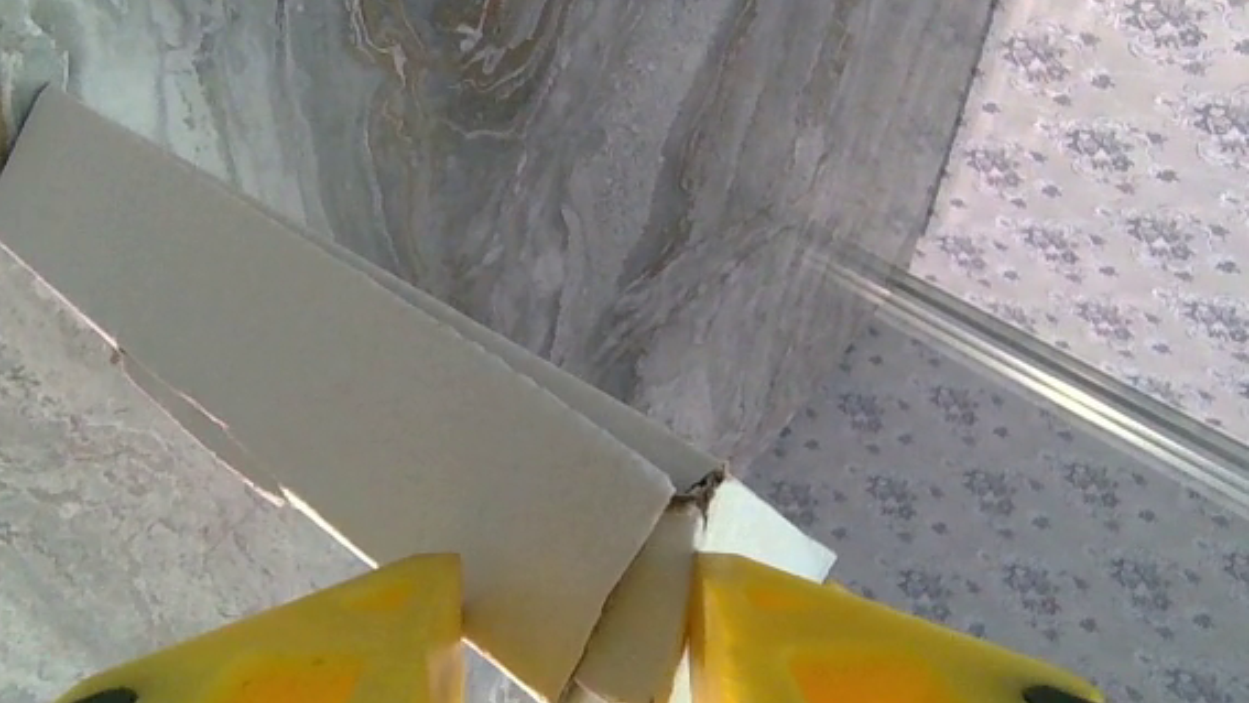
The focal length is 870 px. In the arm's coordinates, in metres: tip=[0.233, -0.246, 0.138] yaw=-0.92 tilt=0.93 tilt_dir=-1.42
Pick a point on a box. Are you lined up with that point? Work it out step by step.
Box: at (346, 382)
Going straight down, the gripper lands at: (351, 416)
Offset right in the image ≈ 0.001 m
Offset up in the image ≈ 0.005 m
Image right, in the arm's axes = (cos(yaw), sin(yaw)) = (cos(-0.92), sin(-0.92)) = (0.606, -0.796)
Image up, in the arm's axes = (-sin(yaw), cos(yaw)) = (0.796, 0.606)
Move = offset right × image right + offset up × image up = 0.001 × (0.606, -0.796) + 0.005 × (0.796, 0.606) = (0.005, 0.002) m
Target = tip + move = (0.233, -0.246) + (0.005, 0.002) = (0.238, -0.244) m
Length of the move = √(0.005² + 0.002²) = 0.005 m
Lined up (within 0.02 m)? 0.005 < 0.02, so yes
